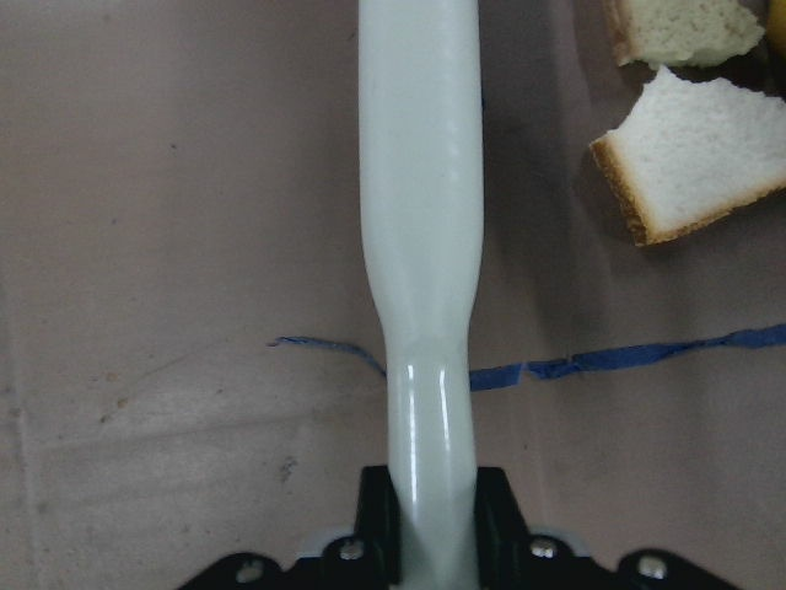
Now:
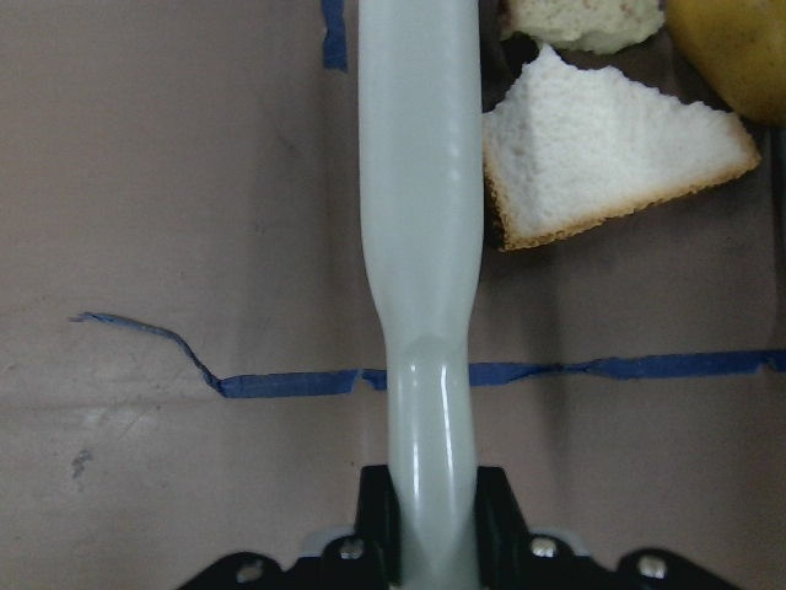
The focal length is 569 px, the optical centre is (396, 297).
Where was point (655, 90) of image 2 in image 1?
[761, 93]
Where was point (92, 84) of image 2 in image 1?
[265, 141]
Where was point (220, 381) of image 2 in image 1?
hidden
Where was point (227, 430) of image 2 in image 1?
hidden
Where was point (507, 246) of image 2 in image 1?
[649, 241]
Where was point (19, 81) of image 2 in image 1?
[201, 145]
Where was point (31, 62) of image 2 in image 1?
[210, 127]
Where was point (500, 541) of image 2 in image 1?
on the gripper
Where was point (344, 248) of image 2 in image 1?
[498, 259]
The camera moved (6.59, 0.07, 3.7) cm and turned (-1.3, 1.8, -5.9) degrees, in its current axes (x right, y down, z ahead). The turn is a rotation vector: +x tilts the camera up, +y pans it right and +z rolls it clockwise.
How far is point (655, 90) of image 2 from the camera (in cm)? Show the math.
In image 1: (761, 93)
Lens distortion: small
Without the rotation = (761, 93) rotated by (1.3, -1.8, 5.9) degrees = (758, 120)
Disparity in x = 758 - 655 = 103 px
Pixels from centre = 758 - 396 = 362 px
Depth = (focal length · move right - pixels from centre · move ahead) / disparity = (569 · 6.59 - 362 · 3.7) / 103 = (3749.71 - 1339.4) / 103 = 2410.31 / 103 = 23.4 cm
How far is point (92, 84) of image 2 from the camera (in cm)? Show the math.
In image 1: (265, 141)
Lens distortion: small
Without the rotation = (265, 141) rotated by (1.3, -1.8, 5.9) degrees = (263, 112)
Disparity in x = 263 - 92 = 171 px
Pixels from centre = 263 - 396 = -133 px
Depth = (focal length · move right - pixels from centre · move ahead) / disparity = (569 · 6.59 - (-133) · 3.7) / 171 = (3749.71 - (-492.1)) / 171 = 4241.81 / 171 = 24.8 cm
